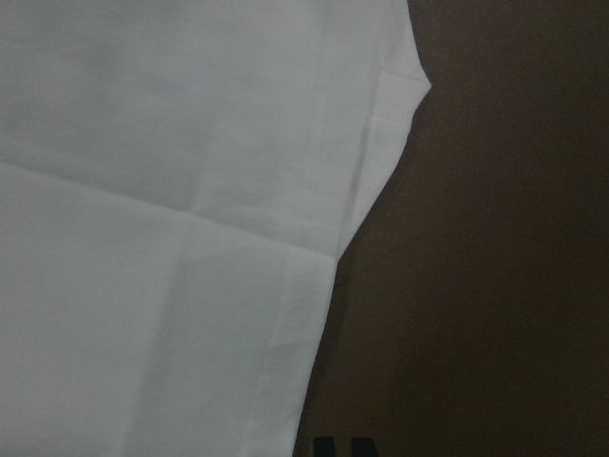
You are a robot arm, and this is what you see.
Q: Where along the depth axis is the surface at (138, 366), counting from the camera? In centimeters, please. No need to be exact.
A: 17
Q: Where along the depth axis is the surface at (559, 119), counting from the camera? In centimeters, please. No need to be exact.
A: 23
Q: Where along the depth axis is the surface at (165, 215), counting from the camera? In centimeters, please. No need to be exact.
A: 17
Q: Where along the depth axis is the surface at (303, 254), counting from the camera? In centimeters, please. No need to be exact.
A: 19
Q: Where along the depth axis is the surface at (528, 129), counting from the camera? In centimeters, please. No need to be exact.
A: 23
